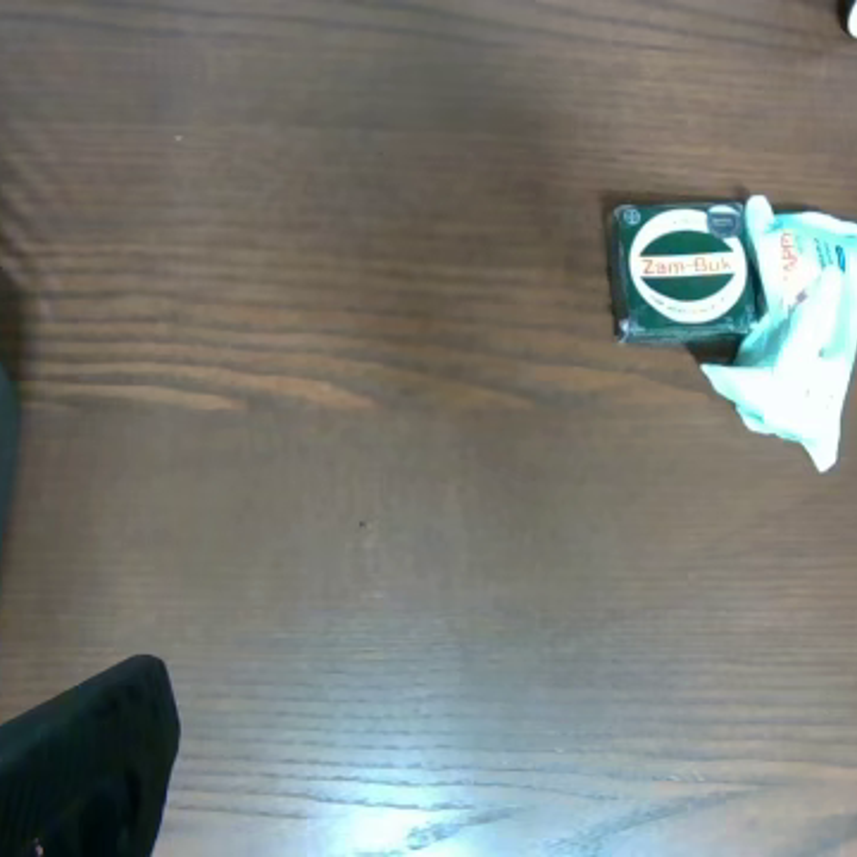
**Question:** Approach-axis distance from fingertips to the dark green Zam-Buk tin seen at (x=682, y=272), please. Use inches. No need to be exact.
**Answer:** Roughly 11 inches ahead of the tips.

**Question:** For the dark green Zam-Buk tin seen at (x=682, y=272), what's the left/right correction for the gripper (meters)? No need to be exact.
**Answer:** 0.07 meters right, roughly.

